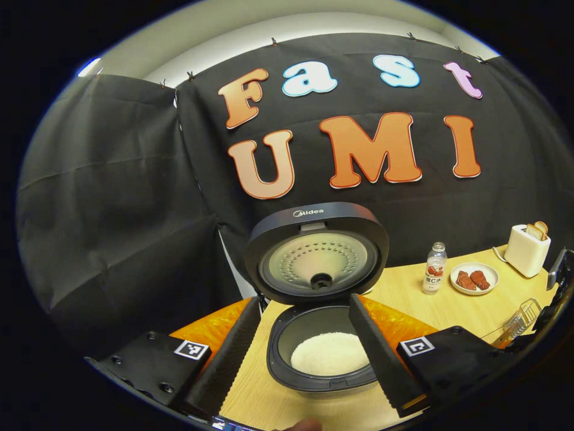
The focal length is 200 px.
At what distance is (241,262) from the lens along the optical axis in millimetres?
1044

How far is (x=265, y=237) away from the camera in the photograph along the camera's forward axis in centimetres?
25.0

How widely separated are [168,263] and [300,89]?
97.0cm

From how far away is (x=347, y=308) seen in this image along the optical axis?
1.143ft

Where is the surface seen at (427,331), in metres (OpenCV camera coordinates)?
(0.078, 0.075, 0.066)

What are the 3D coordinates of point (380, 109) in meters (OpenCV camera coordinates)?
(0.341, -0.454, 0.547)

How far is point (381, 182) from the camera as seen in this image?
0.631m

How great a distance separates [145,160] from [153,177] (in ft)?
0.310

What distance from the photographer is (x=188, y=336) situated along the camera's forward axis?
7.7 cm

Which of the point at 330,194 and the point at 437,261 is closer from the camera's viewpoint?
the point at 437,261

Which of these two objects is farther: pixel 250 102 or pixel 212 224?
pixel 212 224

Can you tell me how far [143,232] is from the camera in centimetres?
56.7

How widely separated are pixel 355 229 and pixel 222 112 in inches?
36.21

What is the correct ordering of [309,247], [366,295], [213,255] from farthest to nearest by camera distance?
1. [213,255]
2. [366,295]
3. [309,247]

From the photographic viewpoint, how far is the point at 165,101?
728 mm

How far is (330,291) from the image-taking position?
353mm

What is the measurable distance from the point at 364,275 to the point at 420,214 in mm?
464
